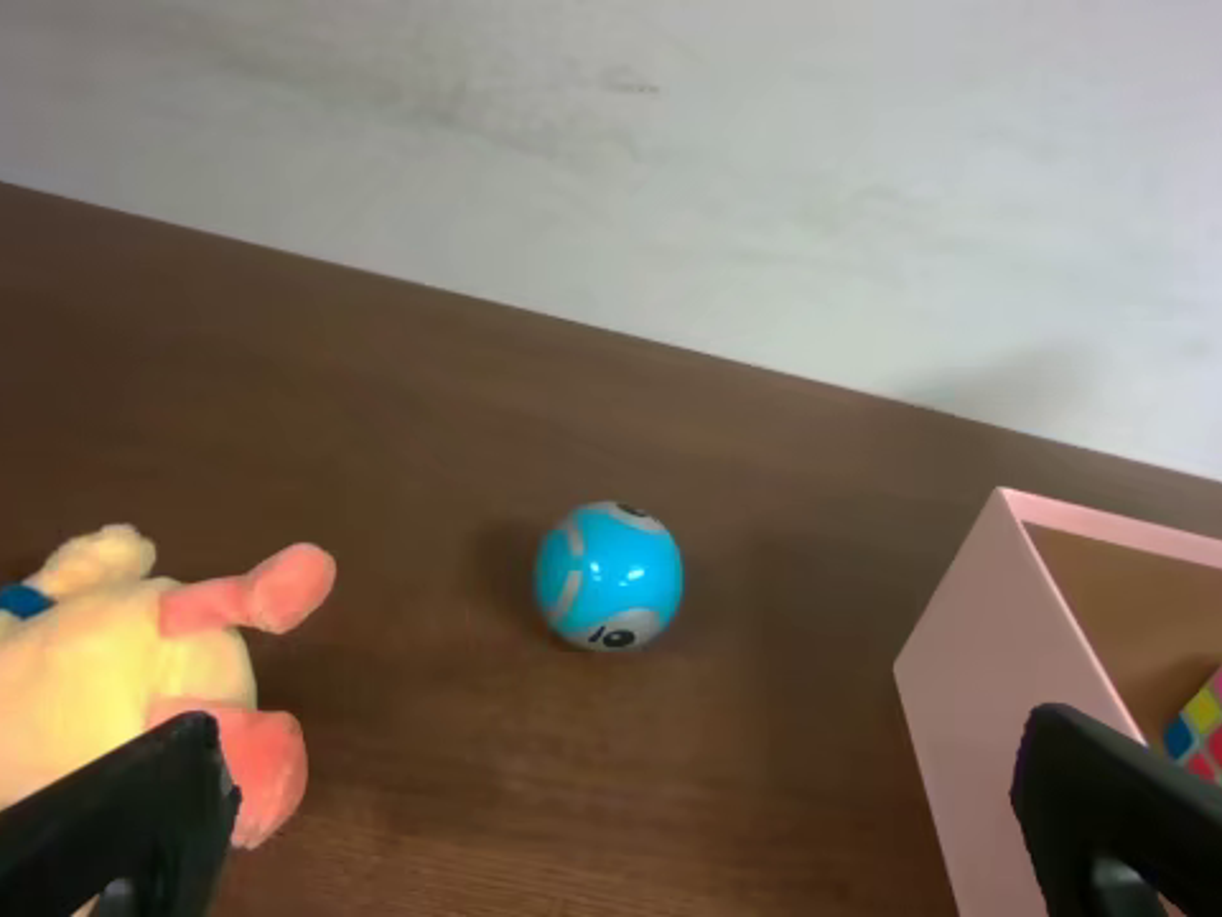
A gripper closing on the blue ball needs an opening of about 5.6 cm.
